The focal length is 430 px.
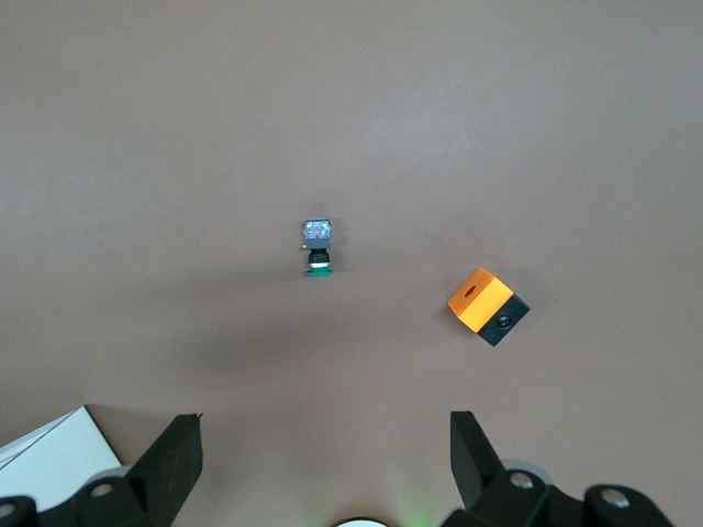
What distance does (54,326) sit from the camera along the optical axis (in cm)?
64.2

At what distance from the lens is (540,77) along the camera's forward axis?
1.856ft

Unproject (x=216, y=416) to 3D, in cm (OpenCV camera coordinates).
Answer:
(-21.5, 23.8, 66.5)

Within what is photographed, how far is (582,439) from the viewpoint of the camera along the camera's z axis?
665 mm

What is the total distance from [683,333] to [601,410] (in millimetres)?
166

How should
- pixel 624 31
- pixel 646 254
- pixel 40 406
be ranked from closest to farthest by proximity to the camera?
pixel 624 31, pixel 646 254, pixel 40 406

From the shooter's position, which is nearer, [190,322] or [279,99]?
[279,99]

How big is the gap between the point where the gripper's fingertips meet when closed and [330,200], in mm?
464

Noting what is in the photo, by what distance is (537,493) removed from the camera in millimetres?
99

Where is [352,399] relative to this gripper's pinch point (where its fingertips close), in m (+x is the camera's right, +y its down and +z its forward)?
(0.008, 0.147, 0.493)

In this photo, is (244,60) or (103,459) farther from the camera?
(103,459)

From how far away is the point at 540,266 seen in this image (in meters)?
0.613

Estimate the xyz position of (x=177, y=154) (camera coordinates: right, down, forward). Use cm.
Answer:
(-24.7, -15.6, 59.3)

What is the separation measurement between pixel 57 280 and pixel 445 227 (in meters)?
0.578

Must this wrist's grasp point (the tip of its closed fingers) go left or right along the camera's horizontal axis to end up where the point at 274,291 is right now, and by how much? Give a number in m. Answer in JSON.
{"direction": "left", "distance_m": 0.107}

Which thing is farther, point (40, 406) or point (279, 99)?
point (40, 406)

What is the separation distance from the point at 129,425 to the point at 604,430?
0.751 metres

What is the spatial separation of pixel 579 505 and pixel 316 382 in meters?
0.575

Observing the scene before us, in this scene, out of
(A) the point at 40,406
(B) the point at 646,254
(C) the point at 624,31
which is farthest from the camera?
(A) the point at 40,406

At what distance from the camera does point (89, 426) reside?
0.649m

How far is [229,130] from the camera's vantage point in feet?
1.921

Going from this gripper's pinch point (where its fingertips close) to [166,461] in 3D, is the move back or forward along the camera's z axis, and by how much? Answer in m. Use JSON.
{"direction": "back", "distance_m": 0.042}

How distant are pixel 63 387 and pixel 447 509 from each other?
0.646 meters

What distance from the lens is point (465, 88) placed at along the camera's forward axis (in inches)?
22.45

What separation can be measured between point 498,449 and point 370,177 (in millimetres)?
470

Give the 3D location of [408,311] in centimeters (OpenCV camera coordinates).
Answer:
(8.0, 6.8, 62.8)

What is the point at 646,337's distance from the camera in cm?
63.0
